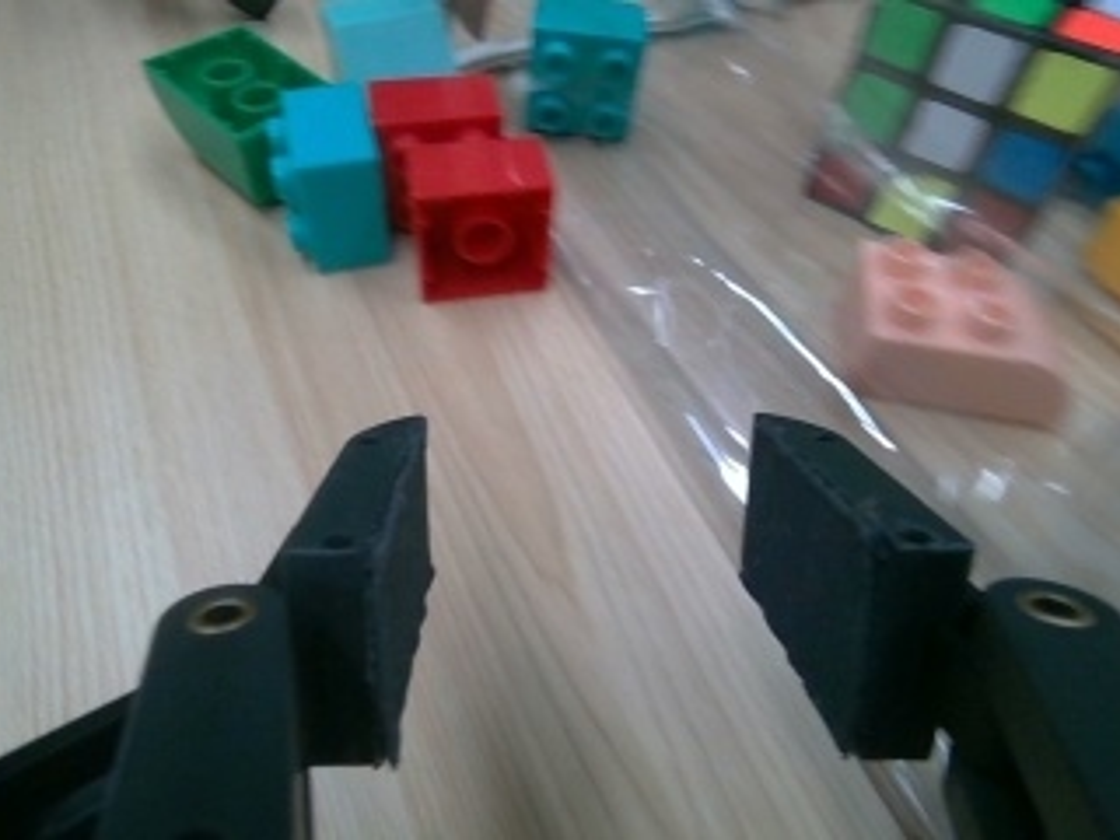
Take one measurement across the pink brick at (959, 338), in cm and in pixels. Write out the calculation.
Physical size ≈ 3.7 cm
Edges: (946, 412), (975, 250)
Size in the image = √((975 − 946)² + (412 − 250)²) = 165 px
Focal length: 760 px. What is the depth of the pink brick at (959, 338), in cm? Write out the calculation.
Distance = focal length × physical size ÷ size in the image = 760 × 3.7 ÷ 165 = 17.0 cm
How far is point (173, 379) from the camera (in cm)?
17.1
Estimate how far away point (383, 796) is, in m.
0.123
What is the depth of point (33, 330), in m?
0.177
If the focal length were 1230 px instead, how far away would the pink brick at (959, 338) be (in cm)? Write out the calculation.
Distance = focal length × physical size ÷ size in the image = 1230 × 3.7 ÷ 165 = 27.6 cm
